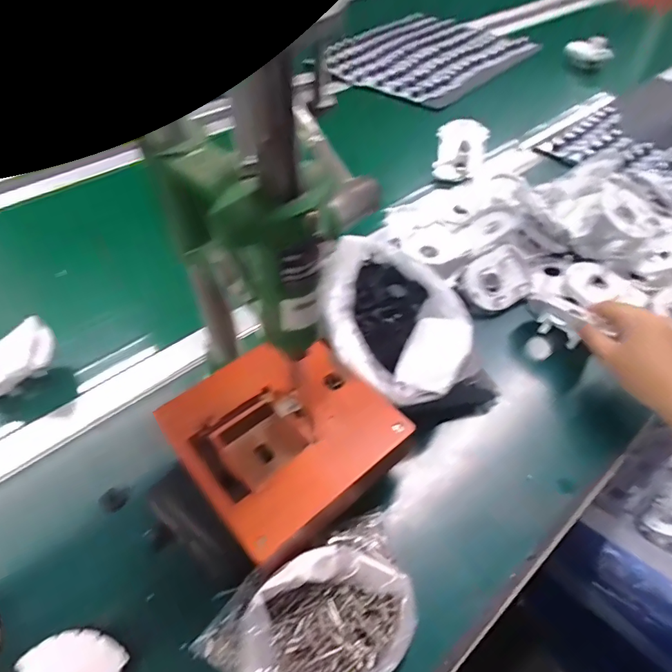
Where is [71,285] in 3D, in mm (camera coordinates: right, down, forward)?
(-407, -78, 714)

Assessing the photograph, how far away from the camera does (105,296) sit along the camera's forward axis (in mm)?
735

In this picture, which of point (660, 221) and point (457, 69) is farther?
point (457, 69)

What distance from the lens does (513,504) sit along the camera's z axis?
40.0 cm

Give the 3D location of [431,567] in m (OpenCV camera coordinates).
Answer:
(0.079, 0.194, 0.389)

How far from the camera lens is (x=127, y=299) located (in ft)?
2.452

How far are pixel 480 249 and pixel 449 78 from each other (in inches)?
21.33

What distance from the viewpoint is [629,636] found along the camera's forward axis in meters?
0.530

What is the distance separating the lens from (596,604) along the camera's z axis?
1.790ft

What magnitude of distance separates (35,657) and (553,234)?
62.1 centimetres

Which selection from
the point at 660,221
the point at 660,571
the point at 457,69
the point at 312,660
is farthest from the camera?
the point at 457,69

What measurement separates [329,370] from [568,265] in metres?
0.338

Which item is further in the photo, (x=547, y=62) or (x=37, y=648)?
(x=547, y=62)

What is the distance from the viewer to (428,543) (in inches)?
15.61

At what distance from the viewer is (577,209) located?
1.763 ft

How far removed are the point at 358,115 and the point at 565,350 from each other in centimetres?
64.9

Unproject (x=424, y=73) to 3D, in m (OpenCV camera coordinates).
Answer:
(0.177, -0.526, 0.934)

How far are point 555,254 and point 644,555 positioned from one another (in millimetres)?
349

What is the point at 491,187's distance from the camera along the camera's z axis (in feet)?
2.124

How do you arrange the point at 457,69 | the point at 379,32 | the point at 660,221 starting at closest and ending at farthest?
the point at 660,221 < the point at 457,69 < the point at 379,32

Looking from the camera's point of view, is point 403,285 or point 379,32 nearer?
point 403,285

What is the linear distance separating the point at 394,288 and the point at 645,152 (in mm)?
533

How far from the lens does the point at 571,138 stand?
30.57 inches
